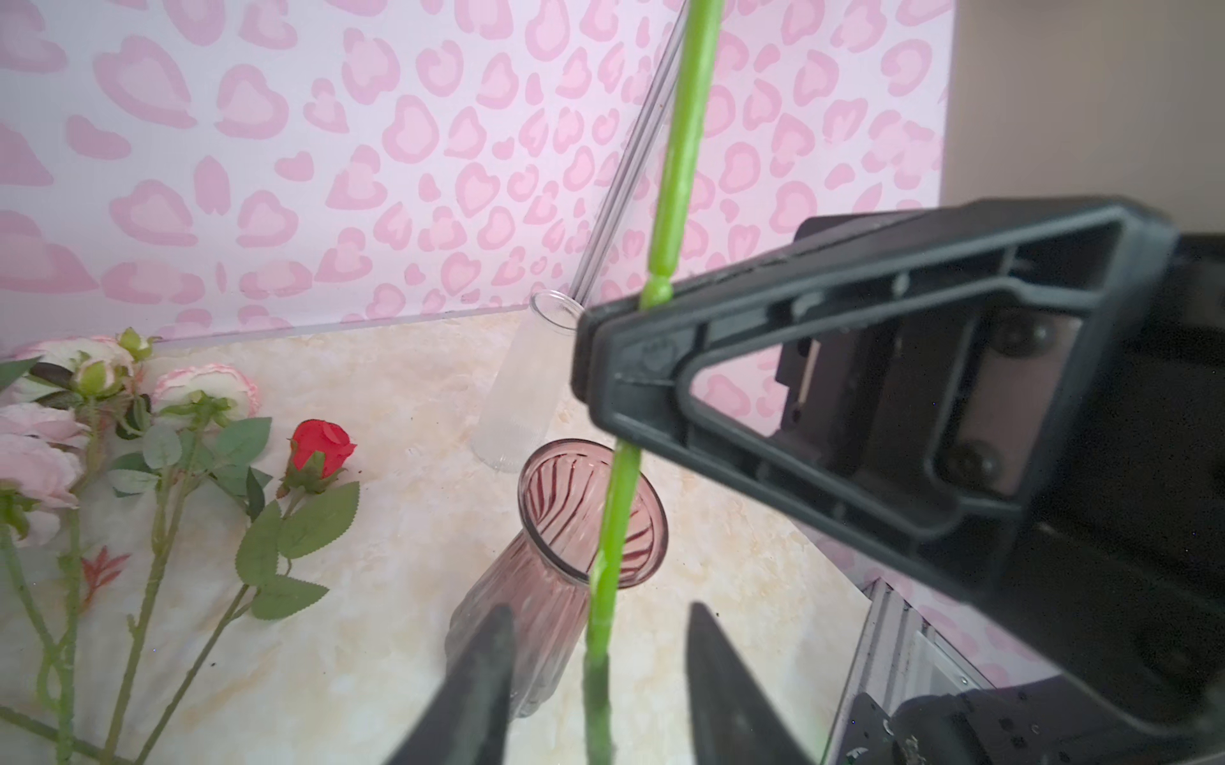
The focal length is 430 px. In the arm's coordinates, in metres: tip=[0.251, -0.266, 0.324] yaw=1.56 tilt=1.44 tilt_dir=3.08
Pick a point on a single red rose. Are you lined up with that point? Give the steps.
Single red rose: at (321, 447)
Where the gripper would land if lowered vertically: (592, 630)
Gap right in the picture ≈ -0.161 m
Gap up in the picture ≈ 0.249 m
Picture right, in the arm's axes = (cos(yaw), sin(yaw)) = (cos(1.56), sin(1.56)) = (0.011, 1.000)
Picture up, in the arm's axes = (-sin(yaw), cos(yaw)) = (-1.000, 0.011)
Move = gap right × picture right + gap up × picture up = -0.161 × (0.011, 1.000) + 0.249 × (-1.000, 0.011) = (-0.251, -0.158) m
Goal = tip + move = (0.251, -0.266) + (-0.251, -0.158) = (0.000, -0.424) m
Length of the move = √((-0.251)² + (-0.158)²) = 0.297 m
Lined up (within 0.02 m)? 0.297 ≥ 0.02, so no
